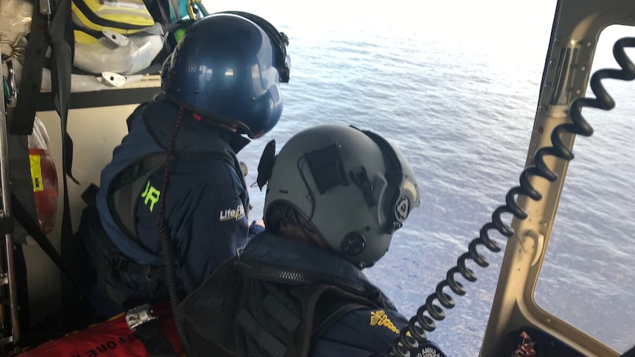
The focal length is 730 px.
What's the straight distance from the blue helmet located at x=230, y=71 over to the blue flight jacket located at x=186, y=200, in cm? 31.4 cm
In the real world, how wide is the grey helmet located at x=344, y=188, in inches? 10.7 in
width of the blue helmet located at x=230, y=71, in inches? 10.1 in
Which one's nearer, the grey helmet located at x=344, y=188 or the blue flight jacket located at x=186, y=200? the grey helmet
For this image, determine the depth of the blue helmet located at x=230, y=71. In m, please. 1.669 m
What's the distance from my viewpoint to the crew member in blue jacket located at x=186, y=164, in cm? 160.2 cm
